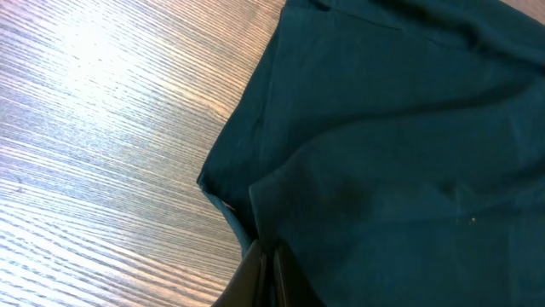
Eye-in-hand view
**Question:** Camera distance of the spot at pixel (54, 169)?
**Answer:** 198 mm.

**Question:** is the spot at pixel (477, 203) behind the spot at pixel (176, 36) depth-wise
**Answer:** Yes.

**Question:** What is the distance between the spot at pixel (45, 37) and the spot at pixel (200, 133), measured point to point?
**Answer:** 125 mm.

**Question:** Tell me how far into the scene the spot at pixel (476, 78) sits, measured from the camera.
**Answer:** 281 mm.

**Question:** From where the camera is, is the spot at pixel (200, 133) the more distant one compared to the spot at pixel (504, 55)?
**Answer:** No.

